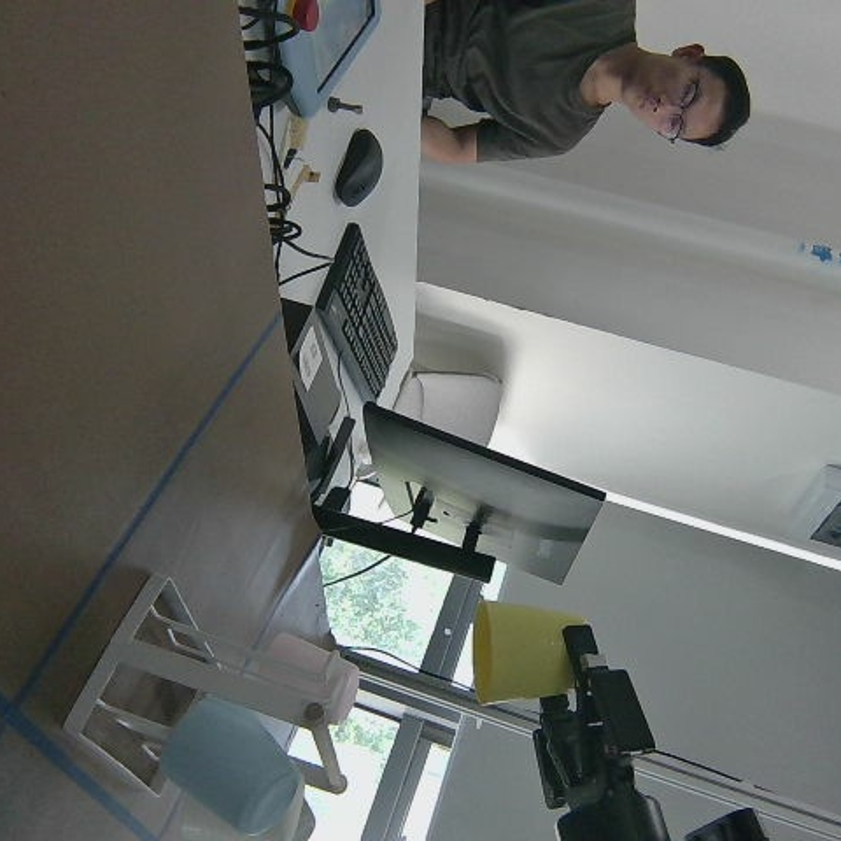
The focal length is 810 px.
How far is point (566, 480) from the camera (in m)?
0.97
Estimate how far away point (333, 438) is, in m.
1.29
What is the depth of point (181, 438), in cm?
64.3
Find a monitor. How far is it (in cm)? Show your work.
Position in the image: (470, 494)
Endpoints: (371, 459), (584, 540)
Size in the image = √((584 - 371)² + (540 - 459)²) = 228 px
Physical size ≈ 31.6 cm
Distance from the camera = focal length × physical size / size in the image = 810 × 31.6 / 228 = 112.3 cm
